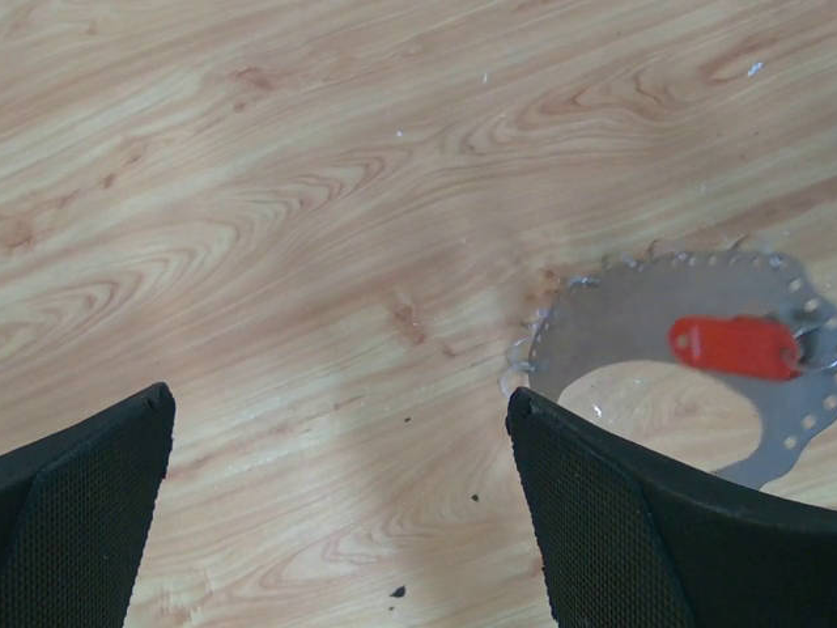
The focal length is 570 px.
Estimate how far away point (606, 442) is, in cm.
10.1
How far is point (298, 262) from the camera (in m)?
0.352
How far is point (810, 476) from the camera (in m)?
0.335
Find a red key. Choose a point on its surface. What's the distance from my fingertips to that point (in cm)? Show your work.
Where the fingertips would meet: at (336, 390), depth ~ 14.9 cm
Red key: at (743, 346), depth ~ 33.9 cm
Forward = object depth - fingertip depth = 33.9 - 14.9 = 19.0 cm
Right of the fingertips ~ 24.6 cm
Down from the fingertips ~ -0.3 cm
Total distance = sqrt(forward**2 + right**2 + down**2) = sqrt(19.0**2 + 24.6**2 + (-0.3)**2) = 31.1 cm
